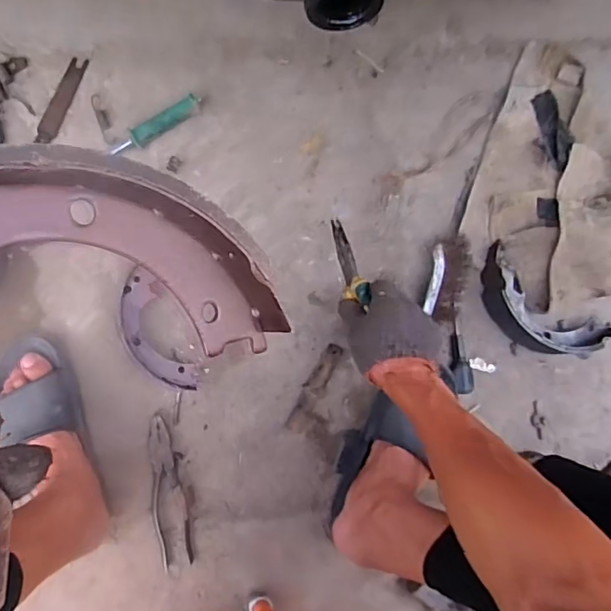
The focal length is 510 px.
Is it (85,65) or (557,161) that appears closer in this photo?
(85,65)

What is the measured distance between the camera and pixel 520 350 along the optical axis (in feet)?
2.570

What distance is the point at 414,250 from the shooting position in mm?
746

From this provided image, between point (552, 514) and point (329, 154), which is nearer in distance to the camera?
point (552, 514)

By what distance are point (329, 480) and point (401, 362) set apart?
0.244 metres

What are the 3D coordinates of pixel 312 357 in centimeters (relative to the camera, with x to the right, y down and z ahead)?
(0.2, 7.2, 71.4)

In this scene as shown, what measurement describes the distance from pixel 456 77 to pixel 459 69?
1.3 cm

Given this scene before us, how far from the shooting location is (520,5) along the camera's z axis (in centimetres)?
78.4

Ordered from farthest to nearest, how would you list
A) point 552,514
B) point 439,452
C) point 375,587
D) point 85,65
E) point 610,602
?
1. point 375,587
2. point 85,65
3. point 439,452
4. point 552,514
5. point 610,602

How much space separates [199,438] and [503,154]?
0.577 meters

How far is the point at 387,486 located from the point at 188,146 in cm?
50.1

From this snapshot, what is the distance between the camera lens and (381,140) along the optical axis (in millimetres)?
740

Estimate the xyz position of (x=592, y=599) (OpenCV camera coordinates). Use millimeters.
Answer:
(169, 180, 347)

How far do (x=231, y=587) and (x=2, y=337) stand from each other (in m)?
0.453

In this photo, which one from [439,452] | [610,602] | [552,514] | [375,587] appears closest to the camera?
[610,602]

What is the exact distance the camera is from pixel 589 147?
79.1 centimetres

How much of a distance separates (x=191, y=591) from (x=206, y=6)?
0.784m

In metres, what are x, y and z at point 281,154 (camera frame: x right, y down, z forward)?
(-0.040, -0.209, 0.706)

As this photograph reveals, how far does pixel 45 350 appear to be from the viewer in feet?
2.048

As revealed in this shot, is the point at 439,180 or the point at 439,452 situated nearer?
the point at 439,452

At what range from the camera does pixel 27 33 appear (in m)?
0.619

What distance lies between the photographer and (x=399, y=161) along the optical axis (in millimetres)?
744

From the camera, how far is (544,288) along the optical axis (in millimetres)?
765
